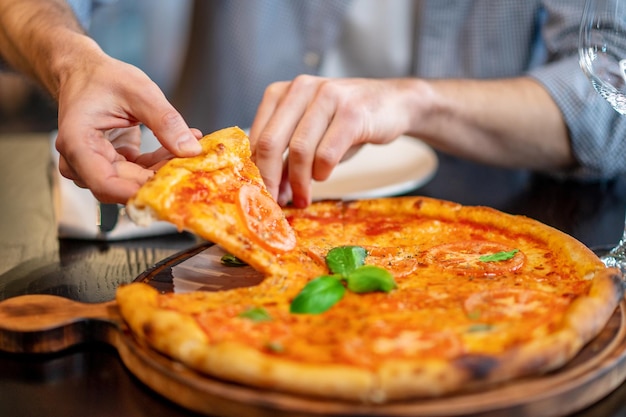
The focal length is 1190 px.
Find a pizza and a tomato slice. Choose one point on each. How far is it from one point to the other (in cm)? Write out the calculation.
Pizza: pixel (381, 300), depth ≈ 70.0 cm
Tomato slice: pixel (513, 304), depth ≈ 68.7 cm
Offset across the image ≈ 7.5 cm
Depth offset = 70.0 − 68.7 = 1.3 cm
Total distance = √(offset across the image² + depth offset²) = √(7.5² + 1.3²) = 7.6 cm
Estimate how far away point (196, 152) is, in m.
0.780
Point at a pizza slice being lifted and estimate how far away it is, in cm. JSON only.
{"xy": [218, 201], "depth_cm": 76.6}
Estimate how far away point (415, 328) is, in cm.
65.5
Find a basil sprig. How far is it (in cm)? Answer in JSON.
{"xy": [340, 280], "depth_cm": 72.7}
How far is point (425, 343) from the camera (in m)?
0.636
